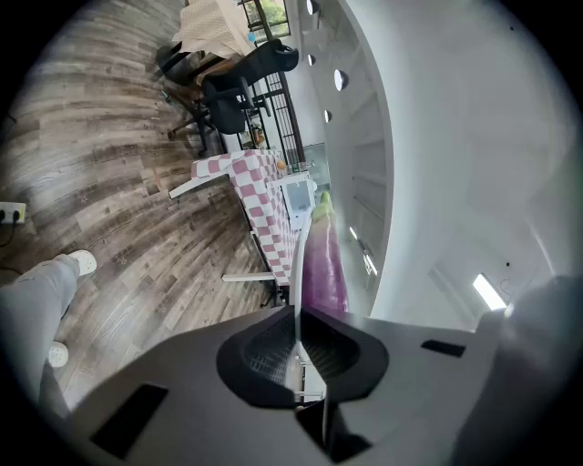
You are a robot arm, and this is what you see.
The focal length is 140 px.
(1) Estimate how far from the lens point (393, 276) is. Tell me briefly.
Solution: From the viewpoint of this photo, point (393, 276) is 2.46 meters away.
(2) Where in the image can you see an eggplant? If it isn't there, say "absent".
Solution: (323, 267)
